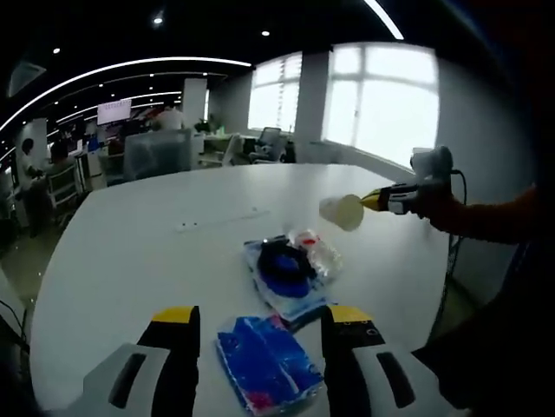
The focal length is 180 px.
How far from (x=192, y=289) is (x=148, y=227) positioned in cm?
28.5

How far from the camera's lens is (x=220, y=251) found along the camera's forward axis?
41.3 cm

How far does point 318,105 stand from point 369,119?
90.4 centimetres

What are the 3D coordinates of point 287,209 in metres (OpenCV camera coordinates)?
(0.063, -0.032, 0.620)

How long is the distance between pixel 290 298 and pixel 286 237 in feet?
0.659

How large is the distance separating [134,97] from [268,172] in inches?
234.93

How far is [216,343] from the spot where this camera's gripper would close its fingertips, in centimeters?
18.8

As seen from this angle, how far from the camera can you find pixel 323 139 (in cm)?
261.4

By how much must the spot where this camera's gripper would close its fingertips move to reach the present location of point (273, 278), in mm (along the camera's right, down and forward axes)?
(12, 61, 213)

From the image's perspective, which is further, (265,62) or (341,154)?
(265,62)

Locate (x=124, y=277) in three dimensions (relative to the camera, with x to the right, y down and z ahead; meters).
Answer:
(-0.316, 0.127, 0.297)

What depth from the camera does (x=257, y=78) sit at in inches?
136.73

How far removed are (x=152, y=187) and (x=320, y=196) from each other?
30.14 inches

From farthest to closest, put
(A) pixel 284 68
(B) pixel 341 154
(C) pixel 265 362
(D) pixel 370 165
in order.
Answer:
(A) pixel 284 68
(B) pixel 341 154
(D) pixel 370 165
(C) pixel 265 362

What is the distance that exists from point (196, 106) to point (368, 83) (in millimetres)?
4625

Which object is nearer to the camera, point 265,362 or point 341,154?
point 265,362

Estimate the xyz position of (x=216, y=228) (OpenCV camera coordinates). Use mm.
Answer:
(-144, 24, 494)

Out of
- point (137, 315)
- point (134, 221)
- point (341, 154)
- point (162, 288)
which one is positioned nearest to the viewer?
point (137, 315)

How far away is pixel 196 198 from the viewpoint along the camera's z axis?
2.131ft

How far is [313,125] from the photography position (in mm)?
2640

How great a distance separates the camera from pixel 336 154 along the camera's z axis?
2.380 m

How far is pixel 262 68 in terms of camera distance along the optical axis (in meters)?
3.235

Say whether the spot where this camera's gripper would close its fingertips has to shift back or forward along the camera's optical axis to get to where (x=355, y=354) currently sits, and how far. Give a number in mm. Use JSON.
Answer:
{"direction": "back", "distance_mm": 71}

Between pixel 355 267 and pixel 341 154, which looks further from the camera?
pixel 341 154

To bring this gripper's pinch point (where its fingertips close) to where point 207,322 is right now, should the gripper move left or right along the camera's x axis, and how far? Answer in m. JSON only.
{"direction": "left", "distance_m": 0.097}

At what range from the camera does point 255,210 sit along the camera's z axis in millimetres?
596

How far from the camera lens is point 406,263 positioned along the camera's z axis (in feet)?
1.320
